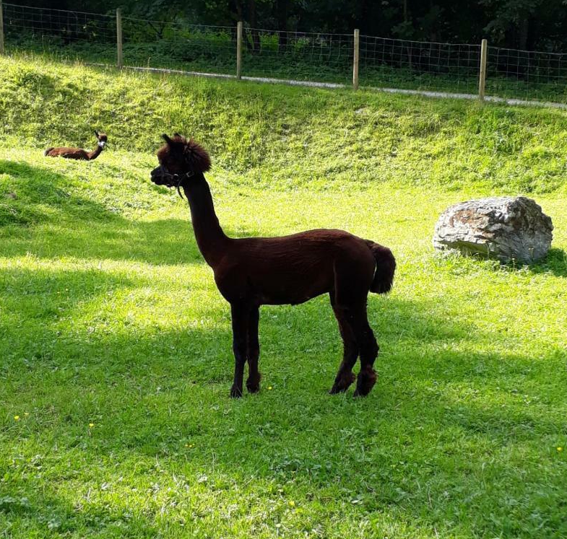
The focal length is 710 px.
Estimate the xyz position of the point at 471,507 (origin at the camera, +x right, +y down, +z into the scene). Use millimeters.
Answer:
(1181, 1499, 4470)

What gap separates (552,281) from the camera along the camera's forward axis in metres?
9.85

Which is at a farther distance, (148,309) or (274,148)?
(274,148)

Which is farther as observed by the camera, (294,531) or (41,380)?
(41,380)

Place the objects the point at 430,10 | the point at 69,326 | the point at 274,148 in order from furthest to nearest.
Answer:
the point at 430,10
the point at 274,148
the point at 69,326

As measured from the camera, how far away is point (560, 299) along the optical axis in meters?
9.02

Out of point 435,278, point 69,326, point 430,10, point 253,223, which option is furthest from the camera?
point 430,10

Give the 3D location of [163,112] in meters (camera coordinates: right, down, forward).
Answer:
(-3.56, -4.65, 20.97)

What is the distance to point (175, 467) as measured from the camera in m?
4.98

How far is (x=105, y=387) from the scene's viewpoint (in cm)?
646

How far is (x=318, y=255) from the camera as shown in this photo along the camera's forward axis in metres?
6.05

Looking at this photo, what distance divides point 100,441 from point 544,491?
10.4ft

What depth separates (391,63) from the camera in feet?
88.4

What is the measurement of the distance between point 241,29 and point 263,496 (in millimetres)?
21247

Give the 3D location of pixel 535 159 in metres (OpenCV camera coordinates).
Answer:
(6.51, -2.84, 18.30)

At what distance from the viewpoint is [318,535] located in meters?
4.22

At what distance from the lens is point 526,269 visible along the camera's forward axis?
10234 mm

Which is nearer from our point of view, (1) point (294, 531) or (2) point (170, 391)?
(1) point (294, 531)

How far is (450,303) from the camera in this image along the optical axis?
8973 millimetres

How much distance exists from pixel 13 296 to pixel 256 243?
165 inches

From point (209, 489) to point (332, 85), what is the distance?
20751 mm

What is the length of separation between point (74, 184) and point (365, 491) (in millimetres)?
12216

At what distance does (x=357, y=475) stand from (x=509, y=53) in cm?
2792
